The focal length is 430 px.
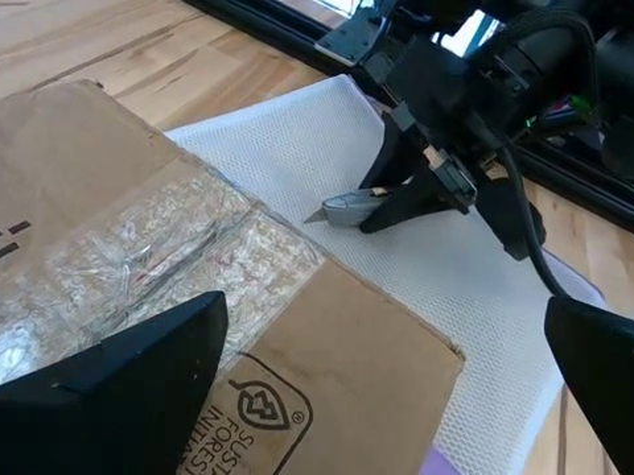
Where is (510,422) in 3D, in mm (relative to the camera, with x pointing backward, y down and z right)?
(-272, 122, 128)

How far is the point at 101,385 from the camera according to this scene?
62 millimetres

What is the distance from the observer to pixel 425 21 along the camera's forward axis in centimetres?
41.3

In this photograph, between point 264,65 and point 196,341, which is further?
point 264,65

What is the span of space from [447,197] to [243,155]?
169 millimetres

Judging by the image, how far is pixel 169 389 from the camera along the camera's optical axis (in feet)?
0.263

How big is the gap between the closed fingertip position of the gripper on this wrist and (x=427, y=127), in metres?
0.178

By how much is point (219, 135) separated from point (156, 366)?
0.308 m

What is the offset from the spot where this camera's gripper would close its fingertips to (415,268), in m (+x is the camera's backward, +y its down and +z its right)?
(-0.229, 0.005, 0.063)

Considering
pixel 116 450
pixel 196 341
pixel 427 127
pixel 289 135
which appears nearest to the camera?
pixel 116 450

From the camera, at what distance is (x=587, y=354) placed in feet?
0.273

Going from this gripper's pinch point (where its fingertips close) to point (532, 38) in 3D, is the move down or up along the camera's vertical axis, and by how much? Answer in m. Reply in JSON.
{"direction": "up", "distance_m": 0.135}

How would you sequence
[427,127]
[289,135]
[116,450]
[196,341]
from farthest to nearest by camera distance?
1. [289,135]
2. [427,127]
3. [196,341]
4. [116,450]

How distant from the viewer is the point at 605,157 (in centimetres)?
23.4

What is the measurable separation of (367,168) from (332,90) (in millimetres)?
126

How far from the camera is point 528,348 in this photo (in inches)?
12.71

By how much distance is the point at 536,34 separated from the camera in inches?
9.47

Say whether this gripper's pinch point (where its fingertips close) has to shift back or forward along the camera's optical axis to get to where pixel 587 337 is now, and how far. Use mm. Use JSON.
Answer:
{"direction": "back", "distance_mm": 24}

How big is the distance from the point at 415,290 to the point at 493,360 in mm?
75

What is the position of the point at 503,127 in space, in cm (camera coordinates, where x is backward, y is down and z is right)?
(-25.2, -6.6, 11.3)

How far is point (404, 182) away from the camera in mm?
347

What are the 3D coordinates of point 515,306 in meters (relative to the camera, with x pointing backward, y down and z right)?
(-0.350, 0.058, 0.168)

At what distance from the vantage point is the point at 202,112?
382 mm

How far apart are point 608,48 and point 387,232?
0.630ft

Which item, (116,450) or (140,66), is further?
(140,66)

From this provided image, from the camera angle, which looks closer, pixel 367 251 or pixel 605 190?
pixel 367 251

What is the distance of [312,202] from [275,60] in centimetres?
23.3
